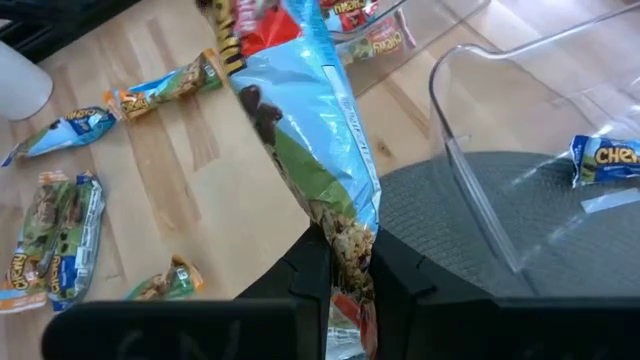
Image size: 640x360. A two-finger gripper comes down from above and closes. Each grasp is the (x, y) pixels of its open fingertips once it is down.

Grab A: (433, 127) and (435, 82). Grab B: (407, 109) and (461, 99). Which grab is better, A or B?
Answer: B

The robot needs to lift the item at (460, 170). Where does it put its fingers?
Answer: [[423, 124], [457, 117]]

